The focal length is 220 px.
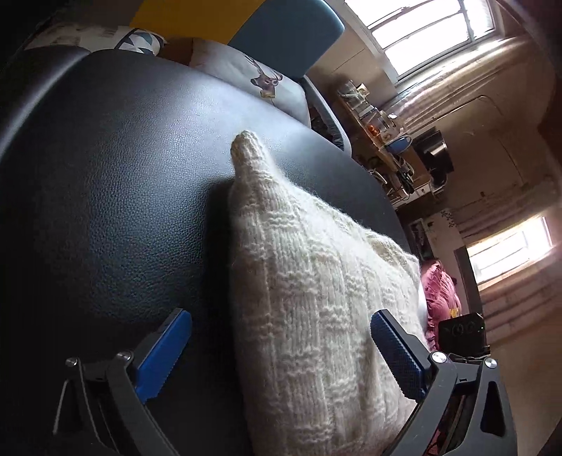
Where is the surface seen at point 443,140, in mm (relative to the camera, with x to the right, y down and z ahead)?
(1764, -1144, 1631)

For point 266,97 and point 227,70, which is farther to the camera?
point 266,97

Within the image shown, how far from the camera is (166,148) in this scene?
16.2cm

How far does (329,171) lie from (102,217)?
1.224 ft

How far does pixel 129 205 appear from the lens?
12.5cm

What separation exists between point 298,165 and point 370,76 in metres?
1.325

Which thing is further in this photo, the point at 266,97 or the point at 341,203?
the point at 266,97

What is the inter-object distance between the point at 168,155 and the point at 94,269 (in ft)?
0.382

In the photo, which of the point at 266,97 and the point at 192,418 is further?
the point at 266,97

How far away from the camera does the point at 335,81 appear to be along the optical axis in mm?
1012

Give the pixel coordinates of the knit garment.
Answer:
[316, 298]

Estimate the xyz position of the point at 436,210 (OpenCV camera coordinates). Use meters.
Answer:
(2.000, -0.445, 2.214)

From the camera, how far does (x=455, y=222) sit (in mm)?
2074

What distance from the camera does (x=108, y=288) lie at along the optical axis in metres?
0.099

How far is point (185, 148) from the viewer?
178 millimetres

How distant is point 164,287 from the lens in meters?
0.125

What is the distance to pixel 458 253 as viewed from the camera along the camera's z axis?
80.24 inches

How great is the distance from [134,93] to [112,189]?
0.447 feet
